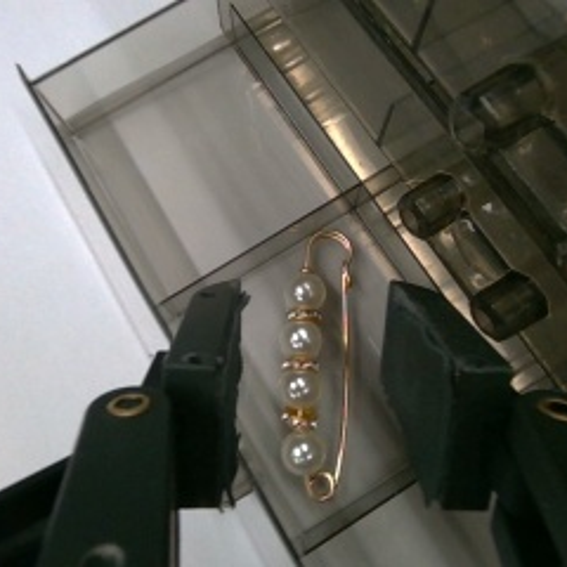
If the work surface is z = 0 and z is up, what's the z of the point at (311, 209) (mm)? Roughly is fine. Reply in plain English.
It's 0 millimeters up.
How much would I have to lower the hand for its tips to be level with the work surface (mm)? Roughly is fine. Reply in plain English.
I'd estimate 41 millimeters.
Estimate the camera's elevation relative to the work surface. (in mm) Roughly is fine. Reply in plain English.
The camera is at 151 millimeters.
